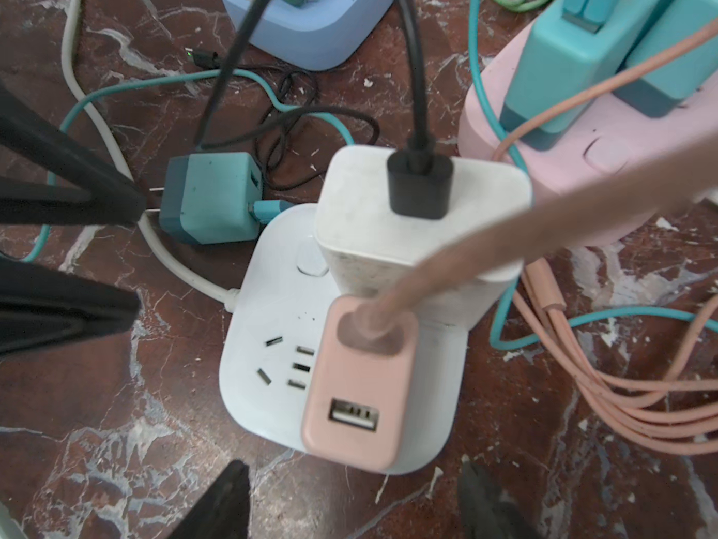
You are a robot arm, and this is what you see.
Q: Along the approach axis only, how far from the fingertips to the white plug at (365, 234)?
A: Around 1.0 inches.
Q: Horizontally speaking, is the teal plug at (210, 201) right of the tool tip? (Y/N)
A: N.
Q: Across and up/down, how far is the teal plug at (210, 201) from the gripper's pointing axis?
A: Left: 2.7 inches and up: 1.5 inches.
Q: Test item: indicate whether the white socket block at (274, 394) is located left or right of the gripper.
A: Left.
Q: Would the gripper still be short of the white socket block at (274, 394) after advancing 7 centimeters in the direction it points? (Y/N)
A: N.
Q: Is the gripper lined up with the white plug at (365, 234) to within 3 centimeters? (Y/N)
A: N.
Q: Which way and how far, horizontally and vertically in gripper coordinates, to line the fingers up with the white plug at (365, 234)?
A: Right: 0.2 inches and up: 2.2 inches.
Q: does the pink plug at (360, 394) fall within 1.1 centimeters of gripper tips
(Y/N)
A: N.
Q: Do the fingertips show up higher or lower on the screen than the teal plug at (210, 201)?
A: Lower.
